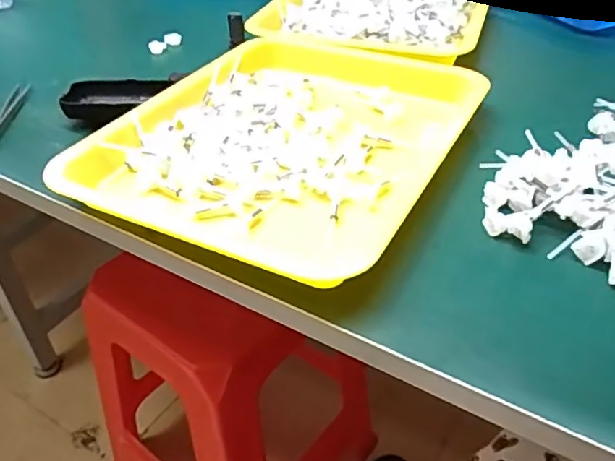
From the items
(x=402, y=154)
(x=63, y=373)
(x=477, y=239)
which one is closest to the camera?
(x=477, y=239)

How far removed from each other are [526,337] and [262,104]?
1.044ft

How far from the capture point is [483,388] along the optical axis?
30.0 cm

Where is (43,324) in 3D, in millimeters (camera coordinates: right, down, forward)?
(-552, 198, 1193)

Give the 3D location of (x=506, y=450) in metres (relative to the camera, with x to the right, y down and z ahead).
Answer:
(0.151, 0.167, 0.433)

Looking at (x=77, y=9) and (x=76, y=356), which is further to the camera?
(x=76, y=356)

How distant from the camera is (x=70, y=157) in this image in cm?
43.3

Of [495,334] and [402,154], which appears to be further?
[402,154]

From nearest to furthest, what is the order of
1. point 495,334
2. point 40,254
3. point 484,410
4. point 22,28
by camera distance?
point 484,410
point 495,334
point 22,28
point 40,254

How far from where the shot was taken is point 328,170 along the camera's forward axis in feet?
1.415

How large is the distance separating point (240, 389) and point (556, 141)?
43.1cm

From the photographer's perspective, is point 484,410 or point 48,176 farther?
point 48,176

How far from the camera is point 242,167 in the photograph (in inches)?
17.44

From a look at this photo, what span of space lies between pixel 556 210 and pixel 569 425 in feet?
0.530

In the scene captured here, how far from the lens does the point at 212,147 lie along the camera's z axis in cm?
45.8

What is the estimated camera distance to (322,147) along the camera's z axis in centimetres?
47.0

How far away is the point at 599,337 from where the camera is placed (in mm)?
327

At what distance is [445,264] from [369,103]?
0.224 m

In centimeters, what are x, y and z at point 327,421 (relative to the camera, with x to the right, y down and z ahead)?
(3.2, 30.6, 91.2)

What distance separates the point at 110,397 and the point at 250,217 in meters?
0.584

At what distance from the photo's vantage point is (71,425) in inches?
44.37

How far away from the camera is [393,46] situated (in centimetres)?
62.3
